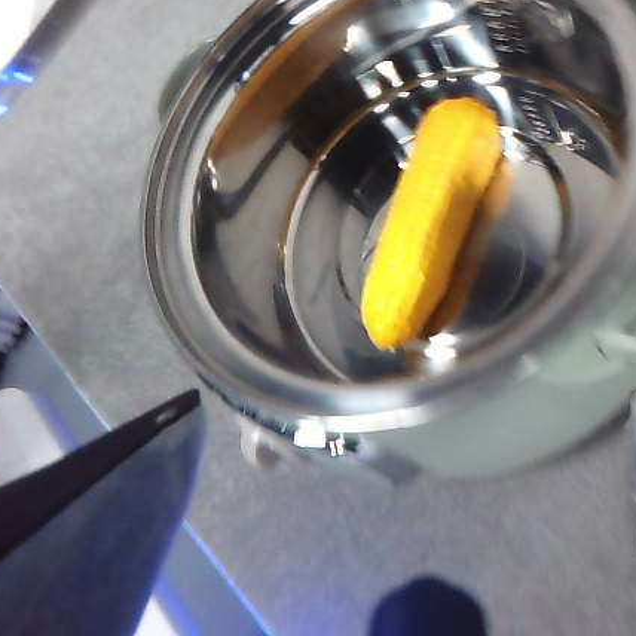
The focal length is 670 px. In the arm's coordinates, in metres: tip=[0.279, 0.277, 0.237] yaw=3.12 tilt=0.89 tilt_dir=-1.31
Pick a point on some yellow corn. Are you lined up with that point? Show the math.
Yellow corn: pixel (428, 222)
Where the gripper would land if lowered straight down: (561, 536)
Error right in the image ≈ -0.038 m
Error up in the image ≈ 0.128 m
Image right, in the arm's axes = (cos(yaw), sin(yaw)) = (cos(3.12), sin(3.12)) = (-1.000, 0.022)
Image up, in the arm's axes = (-sin(yaw), cos(yaw)) = (-0.022, -1.000)
Move = error right × image right + error up × image up = -0.038 × (-1.000, 0.022) + 0.128 × (-0.022, -1.000) = (0.035, -0.129) m
Target = tip + move = (0.279, 0.277) + (0.035, -0.129) = (0.314, 0.148) m
Distance to move = √(0.035² + (-0.129)²) = 0.134 m
Lined up (within 0.02 m)? 0.134 ≥ 0.02, so no
